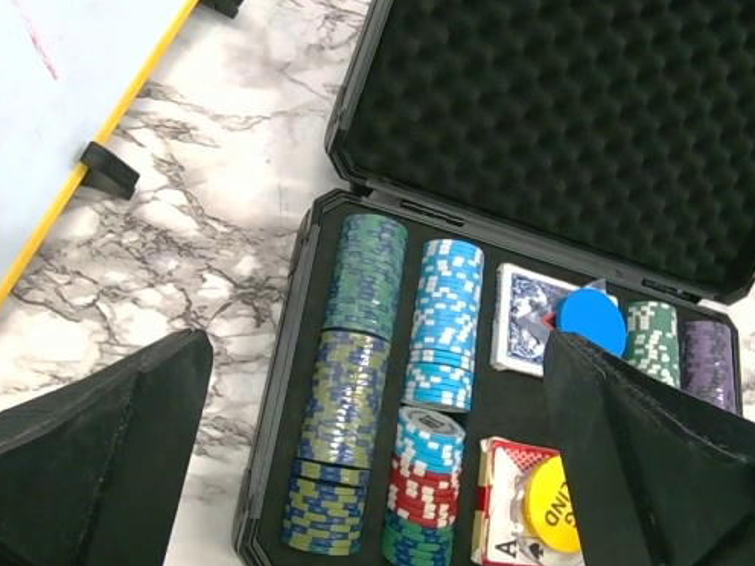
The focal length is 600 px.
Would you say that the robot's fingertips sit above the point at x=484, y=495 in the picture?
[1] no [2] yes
[2] yes
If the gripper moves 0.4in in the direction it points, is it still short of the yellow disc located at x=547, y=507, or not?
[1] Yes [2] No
[1] Yes
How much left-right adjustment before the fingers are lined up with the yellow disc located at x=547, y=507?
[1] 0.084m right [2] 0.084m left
[1] 0.084m right
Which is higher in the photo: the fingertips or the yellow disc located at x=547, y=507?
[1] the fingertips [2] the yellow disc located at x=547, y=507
[1] the fingertips
